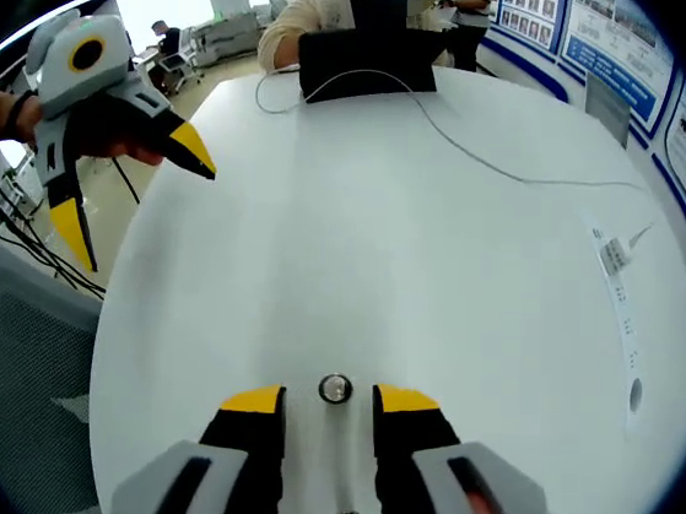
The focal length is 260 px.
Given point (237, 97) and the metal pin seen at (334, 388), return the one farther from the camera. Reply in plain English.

Point (237, 97) is farther.

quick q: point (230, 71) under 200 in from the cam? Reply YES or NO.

YES

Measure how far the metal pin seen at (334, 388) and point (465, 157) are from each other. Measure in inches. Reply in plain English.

Just about 11 in.

